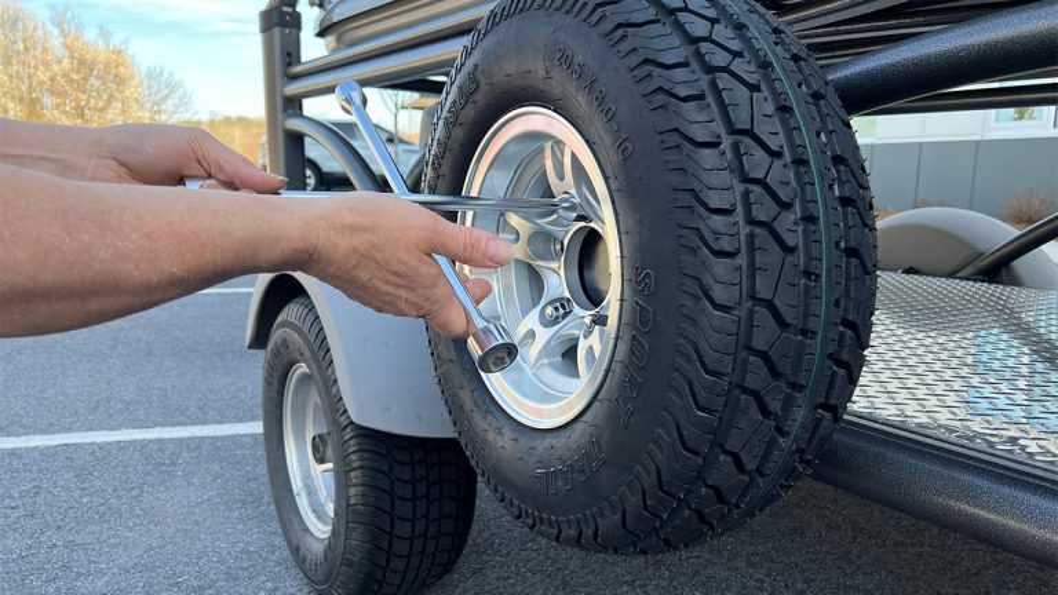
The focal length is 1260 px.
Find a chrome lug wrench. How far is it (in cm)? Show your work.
Location: (481, 329)
Edges: (343, 84), (503, 368)
Apparent size = sqrt((503 - 343)^2 + (368 - 84)^2) = 326 px
Real size: about 28.3 cm
Distance from the camera = focal length * real size / apparent size = 1260 * 28.3 / 326 = 109.4 cm
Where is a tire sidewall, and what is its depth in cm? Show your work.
Location: (644, 259)
Edges: (553, 15), (582, 511)
Apparent size = sqrt((582 - 553)^2 + (511 - 15)^2) = 497 px
Real size: about 42.9 cm
Distance from the camera = focal length * real size / apparent size = 1260 * 42.9 / 497 = 108.8 cm
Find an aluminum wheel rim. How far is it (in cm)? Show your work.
Location: (548, 267)
Edges: (535, 108), (559, 424)
Apparent size = sqrt((559 - 535)^2 + (424 - 108)^2) = 317 px
Real size: about 31.2 cm
Distance from the camera = focal length * real size / apparent size = 1260 * 31.2 / 317 = 124.0 cm
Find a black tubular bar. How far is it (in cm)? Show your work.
Location: (380, 69)
Edges: (283, 91), (462, 48)
Apparent size = sqrt((462 - 283)^2 + (91 - 48)^2) = 184 px
Real size: about 25.7 cm
Distance from the camera = focal length * real size / apparent size = 1260 * 25.7 / 184 = 176.0 cm
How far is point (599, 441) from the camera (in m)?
1.08
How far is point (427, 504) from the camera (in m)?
1.55
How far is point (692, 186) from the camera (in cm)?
100.3
